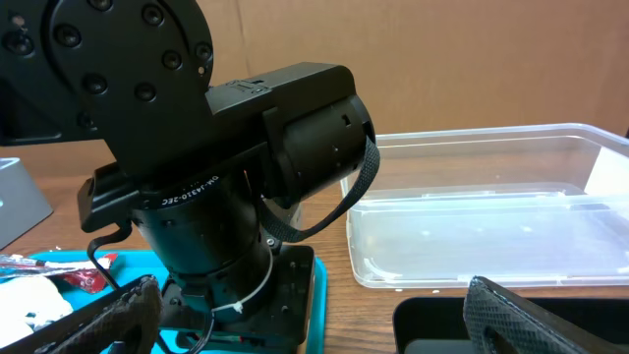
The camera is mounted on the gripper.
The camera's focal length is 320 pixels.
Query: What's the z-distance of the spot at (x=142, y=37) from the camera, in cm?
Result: 10.1cm
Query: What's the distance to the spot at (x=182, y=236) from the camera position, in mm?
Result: 145mm
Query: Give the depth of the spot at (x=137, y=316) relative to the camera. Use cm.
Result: 8.2cm
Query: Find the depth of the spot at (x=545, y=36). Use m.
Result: 0.509m
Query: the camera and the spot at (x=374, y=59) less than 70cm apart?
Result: yes
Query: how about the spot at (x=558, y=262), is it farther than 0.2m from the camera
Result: yes
